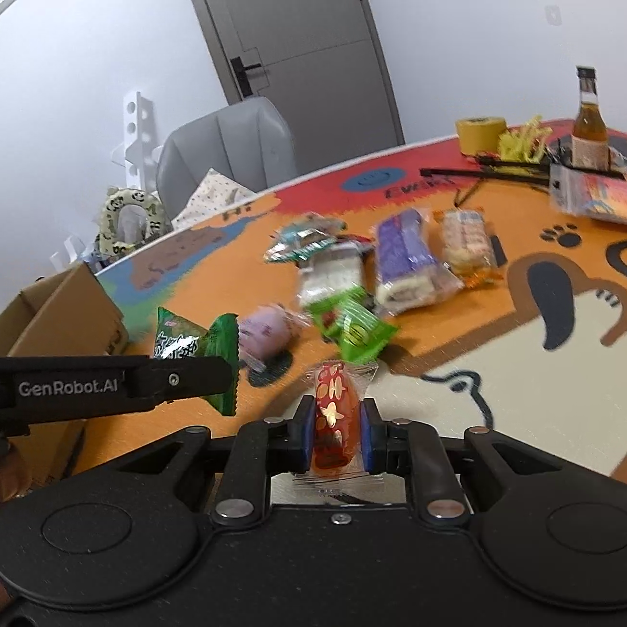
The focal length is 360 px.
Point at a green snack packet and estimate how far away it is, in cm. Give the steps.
Pixel: (361, 336)
Edges: (333, 320), (381, 350)
Apparent span = sqrt((381 - 333)**2 + (350 - 320)**2) = 57 px
Real span ~ 3.6 cm
Depth = focal length * real span / apparent span = 360 * 3.6 / 57 = 22.7 cm
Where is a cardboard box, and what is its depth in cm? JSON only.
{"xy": [64, 314], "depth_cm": 25.4}
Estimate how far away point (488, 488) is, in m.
0.070
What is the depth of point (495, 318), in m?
0.236
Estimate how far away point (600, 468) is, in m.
0.137
